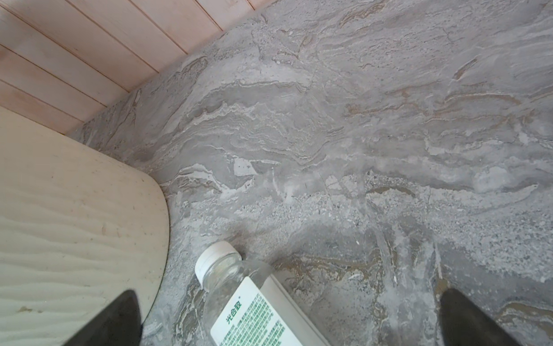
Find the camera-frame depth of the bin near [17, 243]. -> The depth at the bin near [17, 243] is 23.7 cm.
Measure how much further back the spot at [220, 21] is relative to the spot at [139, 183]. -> The difference in camera distance, the spot at [220, 21] minus the spot at [139, 183], is 9.6 cm.
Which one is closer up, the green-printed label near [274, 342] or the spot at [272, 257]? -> Between the green-printed label near [274, 342] and the spot at [272, 257], the one that comes first in depth is the green-printed label near [274, 342].
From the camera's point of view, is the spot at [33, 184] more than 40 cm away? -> no
